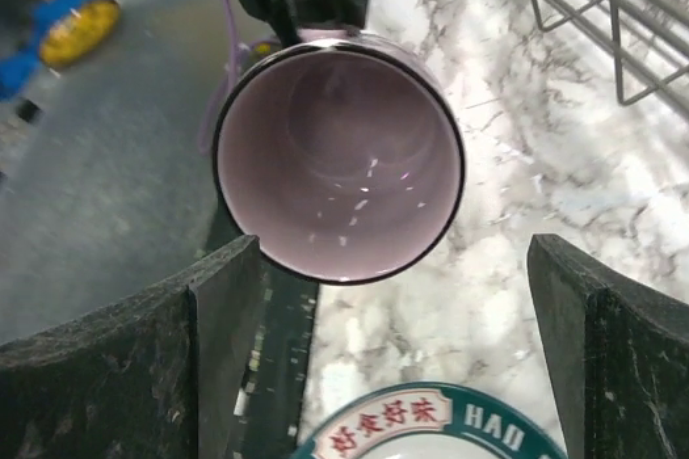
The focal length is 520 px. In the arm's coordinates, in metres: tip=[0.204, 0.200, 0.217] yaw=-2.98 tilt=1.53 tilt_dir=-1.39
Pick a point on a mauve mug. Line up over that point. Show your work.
Mauve mug: pixel (340, 147)
Where the gripper would land: (524, 408)
Gap right in the picture ≈ -0.037 m
Gap up in the picture ≈ 0.069 m
Picture right, in the arm's axes = (cos(yaw), sin(yaw)) = (cos(-2.98), sin(-2.98)) = (-0.987, -0.161)
Picture up, in the arm's axes = (-sin(yaw), cos(yaw)) = (0.161, -0.987)
Move = gap right * picture right + gap up * picture up = -0.037 * (-0.987, -0.161) + 0.069 * (0.161, -0.987) = (0.048, -0.062) m
Goal = tip + move = (0.204, 0.200) + (0.048, -0.062) = (0.252, 0.138) m
Length of the move = sqrt(0.048^2 + (-0.062)^2) = 0.078 m
Lined up before the move (within 0.02 m)? 0.078 >= 0.02, so no
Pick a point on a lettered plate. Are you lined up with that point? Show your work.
Lettered plate: pixel (412, 436)
Where the gripper would land: (524, 408)
Gap right in the picture ≈ -0.065 m
Gap up in the picture ≈ -0.013 m
Picture right, in the arm's axes = (cos(yaw), sin(yaw)) = (cos(-2.98), sin(-2.98)) = (-0.987, -0.161)
Picture up, in the arm's axes = (-sin(yaw), cos(yaw)) = (0.161, -0.987)
Move = gap right * picture right + gap up * picture up = -0.065 * (-0.987, -0.161) + (-0.013) * (0.161, -0.987) = (0.062, 0.023) m
Goal = tip + move = (0.204, 0.200) + (0.062, 0.023) = (0.266, 0.223) m
Length of the move = sqrt(0.062^2 + 0.023^2) = 0.066 m
Lined up (within 0.02 m)? 0.066 >= 0.02, so no
